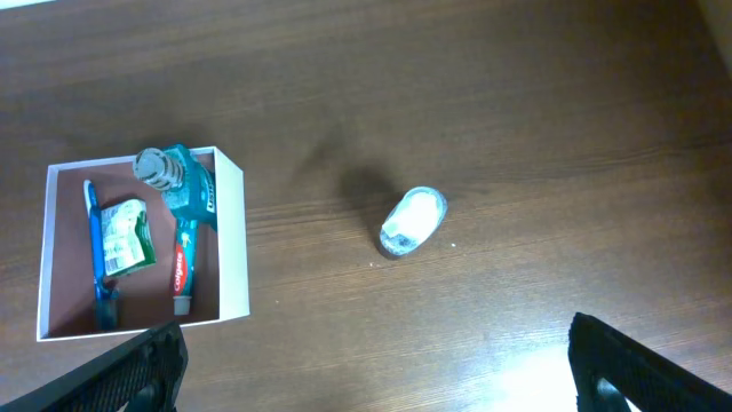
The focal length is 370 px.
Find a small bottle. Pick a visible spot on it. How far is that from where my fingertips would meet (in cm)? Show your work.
Where the fingertips would meet: at (361, 341), depth: about 9.5 cm
Small bottle: at (411, 221), depth: about 33.0 cm
Ahead = object depth - fingertip depth = 33.0 - 9.5 = 23.5 cm
Right of the fingertips: about 4.3 cm
Down from the fingertips: about -2.0 cm
Total distance = sqrt(ahead^2 + right^2 + down^2) = sqrt(23.5^2 + 4.3^2 + (-2.0)^2) = 24.0 cm
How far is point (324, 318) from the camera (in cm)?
46.2
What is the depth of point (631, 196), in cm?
48.8
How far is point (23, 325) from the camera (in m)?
0.467
